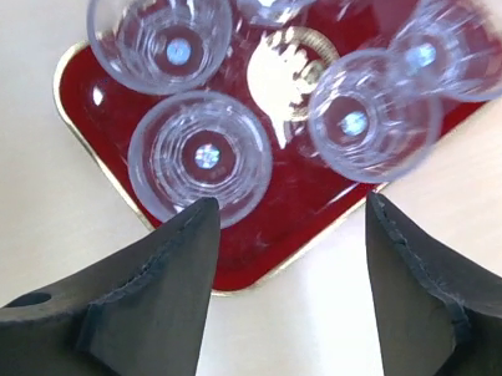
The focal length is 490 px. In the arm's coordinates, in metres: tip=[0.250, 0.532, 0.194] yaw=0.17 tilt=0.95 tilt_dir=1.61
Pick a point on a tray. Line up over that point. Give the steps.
Tray: at (308, 198)
Going straight down, the gripper lands at: (260, 193)
Offset right in the picture: about 0.029 m
Offset up in the picture: about -0.004 m
Picture right, in the arm's axes = (cos(yaw), sin(yaw)) = (cos(0.17), sin(0.17)) = (0.986, 0.169)
Picture up, in the arm's axes = (-sin(yaw), cos(yaw)) = (-0.169, 0.986)
Move = offset right * picture right + offset up * picture up = 0.029 * (0.986, 0.169) + (-0.004) * (-0.169, 0.986) = (0.029, 0.001) m
Target = tip + move = (0.250, 0.532) + (0.029, 0.001) = (0.279, 0.533) m
Length of the move = sqrt(0.029^2 + 0.001^2) = 0.029 m
Lined up before moving (within 0.02 m)? 0.029 >= 0.02, so no
